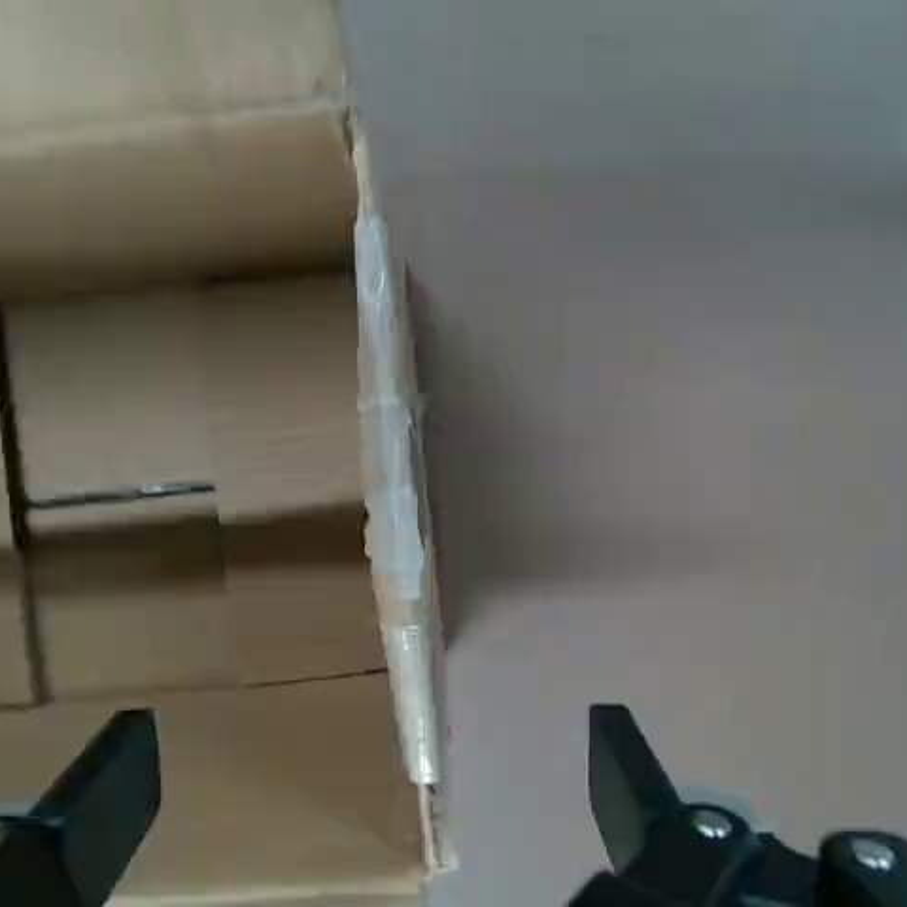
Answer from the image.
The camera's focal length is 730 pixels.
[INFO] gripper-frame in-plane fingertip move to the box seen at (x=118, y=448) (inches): 6.4 to the left, 1.2 up
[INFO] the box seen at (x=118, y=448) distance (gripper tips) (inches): 12.0
